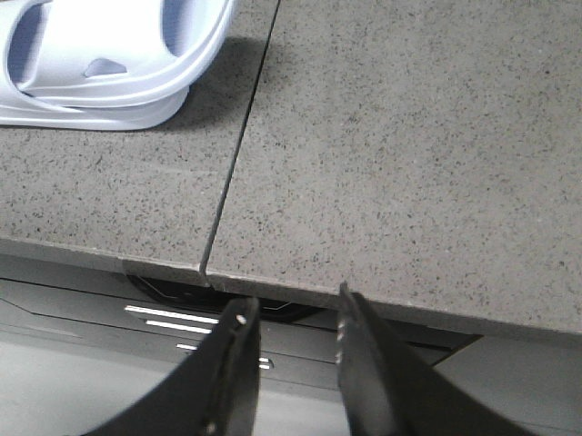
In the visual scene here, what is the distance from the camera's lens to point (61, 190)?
1.093 feet

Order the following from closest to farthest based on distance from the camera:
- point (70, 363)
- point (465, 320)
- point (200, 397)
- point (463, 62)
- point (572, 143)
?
point (200, 397) < point (465, 320) < point (572, 143) < point (463, 62) < point (70, 363)

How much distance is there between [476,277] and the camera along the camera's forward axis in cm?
29.1

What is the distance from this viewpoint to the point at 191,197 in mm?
327

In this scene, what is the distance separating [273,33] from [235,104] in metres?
0.09

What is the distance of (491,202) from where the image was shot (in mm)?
317

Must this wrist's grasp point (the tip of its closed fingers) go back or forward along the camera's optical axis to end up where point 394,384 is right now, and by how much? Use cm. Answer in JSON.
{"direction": "back", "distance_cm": 4.4}

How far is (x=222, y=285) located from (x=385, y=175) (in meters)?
0.14

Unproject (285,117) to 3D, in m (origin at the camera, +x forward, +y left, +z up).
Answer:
(0.359, 0.002, 0.072)

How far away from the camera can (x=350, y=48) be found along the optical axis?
393 millimetres

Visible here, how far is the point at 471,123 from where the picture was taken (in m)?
0.35

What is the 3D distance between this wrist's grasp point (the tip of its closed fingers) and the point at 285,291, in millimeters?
186

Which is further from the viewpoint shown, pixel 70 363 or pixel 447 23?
pixel 70 363

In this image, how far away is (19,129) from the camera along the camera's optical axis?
363 millimetres

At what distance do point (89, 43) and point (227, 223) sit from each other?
150mm

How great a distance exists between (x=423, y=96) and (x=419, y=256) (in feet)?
0.46

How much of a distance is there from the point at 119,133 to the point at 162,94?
2.72 inches

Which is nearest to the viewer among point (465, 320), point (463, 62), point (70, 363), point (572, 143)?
point (465, 320)

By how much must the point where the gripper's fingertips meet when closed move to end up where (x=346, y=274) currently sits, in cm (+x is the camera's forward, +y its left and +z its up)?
(17.9, -3.5, -1.3)

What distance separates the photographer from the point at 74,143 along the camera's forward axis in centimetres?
35.4

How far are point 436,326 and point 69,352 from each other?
1017mm

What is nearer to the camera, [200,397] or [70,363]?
[200,397]

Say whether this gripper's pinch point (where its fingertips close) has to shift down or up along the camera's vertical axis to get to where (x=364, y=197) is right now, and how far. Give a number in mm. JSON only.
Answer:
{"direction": "up", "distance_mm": 39}

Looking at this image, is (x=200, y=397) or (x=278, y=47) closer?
(x=200, y=397)

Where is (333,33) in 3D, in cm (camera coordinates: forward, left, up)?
(40.3, -4.0, 15.6)

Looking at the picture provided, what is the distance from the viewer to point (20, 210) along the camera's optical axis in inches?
12.80

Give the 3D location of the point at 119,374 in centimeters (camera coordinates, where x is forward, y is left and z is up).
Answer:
(104.2, 38.9, -38.6)
